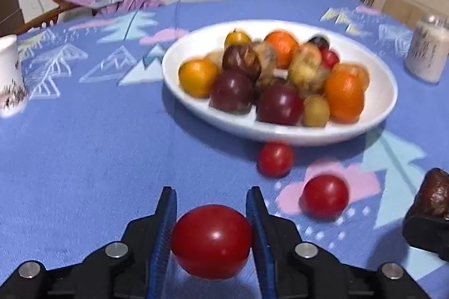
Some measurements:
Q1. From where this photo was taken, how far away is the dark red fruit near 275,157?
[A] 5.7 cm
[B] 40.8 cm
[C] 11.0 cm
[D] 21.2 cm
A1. [D]

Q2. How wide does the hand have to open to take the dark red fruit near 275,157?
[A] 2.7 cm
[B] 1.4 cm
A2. [A]

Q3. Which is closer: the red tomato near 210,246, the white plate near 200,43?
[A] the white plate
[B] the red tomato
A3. [B]

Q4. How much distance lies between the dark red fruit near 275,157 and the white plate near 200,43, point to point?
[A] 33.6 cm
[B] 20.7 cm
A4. [B]

